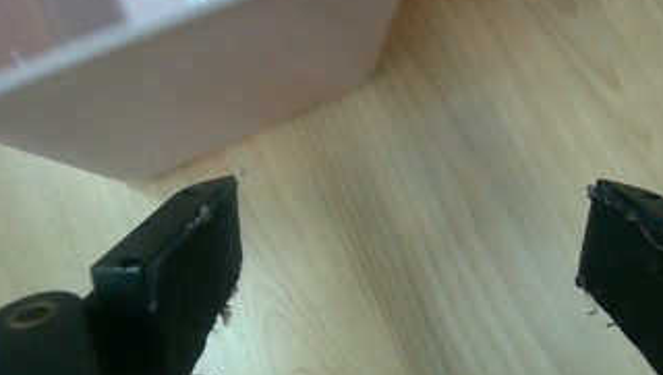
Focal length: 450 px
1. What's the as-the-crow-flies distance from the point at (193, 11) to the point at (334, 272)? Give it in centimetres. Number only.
14.5
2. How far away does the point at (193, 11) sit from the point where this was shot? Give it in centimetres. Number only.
11.1
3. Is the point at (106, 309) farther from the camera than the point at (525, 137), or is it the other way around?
point at (525, 137)
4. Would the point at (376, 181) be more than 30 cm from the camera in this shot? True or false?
false
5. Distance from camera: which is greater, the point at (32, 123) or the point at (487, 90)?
point at (487, 90)
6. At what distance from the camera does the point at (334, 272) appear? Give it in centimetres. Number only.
22.4
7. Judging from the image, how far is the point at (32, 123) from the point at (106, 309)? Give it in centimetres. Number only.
8.6
